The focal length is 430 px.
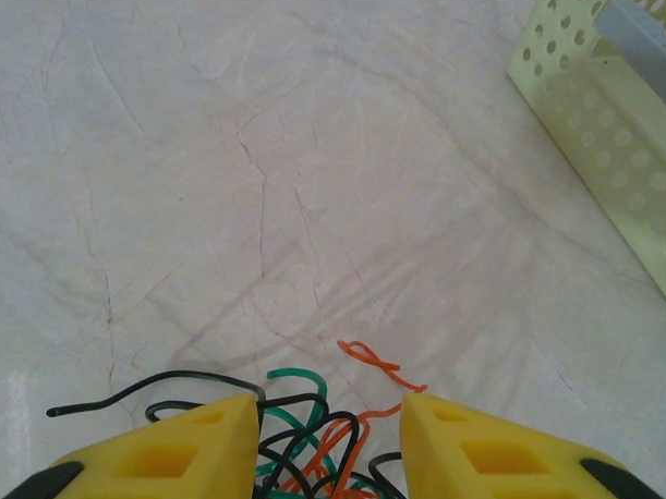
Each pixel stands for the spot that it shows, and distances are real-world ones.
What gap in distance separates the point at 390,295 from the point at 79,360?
13.4 cm

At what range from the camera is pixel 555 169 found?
0.841 ft

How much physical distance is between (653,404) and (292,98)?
24.0 centimetres

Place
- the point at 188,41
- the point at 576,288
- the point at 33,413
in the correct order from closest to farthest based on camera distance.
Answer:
the point at 33,413, the point at 576,288, the point at 188,41

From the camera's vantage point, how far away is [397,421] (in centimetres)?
17.1

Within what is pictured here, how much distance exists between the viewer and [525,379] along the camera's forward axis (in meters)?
0.187

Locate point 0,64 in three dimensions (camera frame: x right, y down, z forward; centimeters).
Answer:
(-19.2, -10.7, 24.2)

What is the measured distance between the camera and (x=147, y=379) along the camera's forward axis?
6.49 inches

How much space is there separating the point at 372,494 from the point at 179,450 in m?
0.108

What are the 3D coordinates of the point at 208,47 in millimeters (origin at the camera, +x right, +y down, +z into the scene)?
(-80, -130, 274)

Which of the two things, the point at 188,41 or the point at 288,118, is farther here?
the point at 188,41

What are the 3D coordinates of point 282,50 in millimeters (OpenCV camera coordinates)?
(-33, -131, 281)

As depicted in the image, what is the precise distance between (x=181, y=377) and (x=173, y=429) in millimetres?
103

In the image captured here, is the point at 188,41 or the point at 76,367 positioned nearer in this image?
the point at 76,367

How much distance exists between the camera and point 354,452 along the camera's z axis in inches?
6.34

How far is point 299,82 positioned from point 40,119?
14.6 cm

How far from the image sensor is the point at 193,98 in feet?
0.815

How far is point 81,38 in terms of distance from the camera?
262mm

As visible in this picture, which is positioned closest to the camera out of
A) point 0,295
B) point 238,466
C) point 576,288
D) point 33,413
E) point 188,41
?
point 238,466

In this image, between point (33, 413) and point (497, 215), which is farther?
point (497, 215)

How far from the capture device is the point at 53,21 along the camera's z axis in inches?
10.53

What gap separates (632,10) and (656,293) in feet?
0.445

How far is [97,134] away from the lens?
0.226 metres
